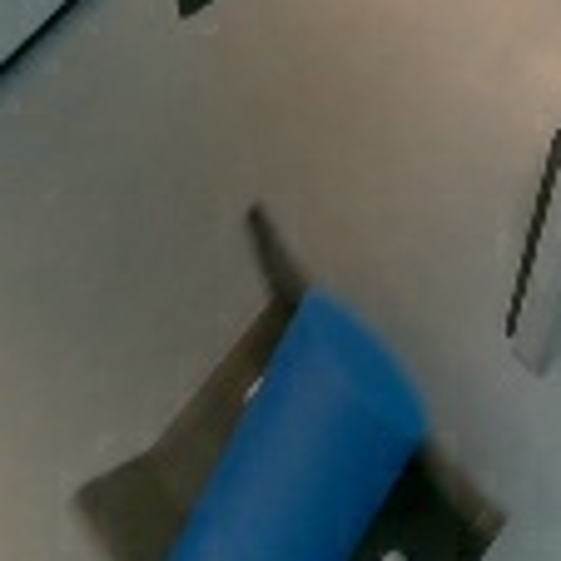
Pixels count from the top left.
Give me the range from the camera to pixel [434, 67]. Report lengths in centimeters. Roughly is fine.
=> 37 cm
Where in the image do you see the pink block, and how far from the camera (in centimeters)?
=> no pink block visible
How far from the camera would you say the small matte blue oval peg at pixel [295, 498] is (centimeters)? Roughly is fine.
=> 25 cm
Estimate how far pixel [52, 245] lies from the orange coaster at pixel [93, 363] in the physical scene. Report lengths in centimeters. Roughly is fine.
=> not in frame
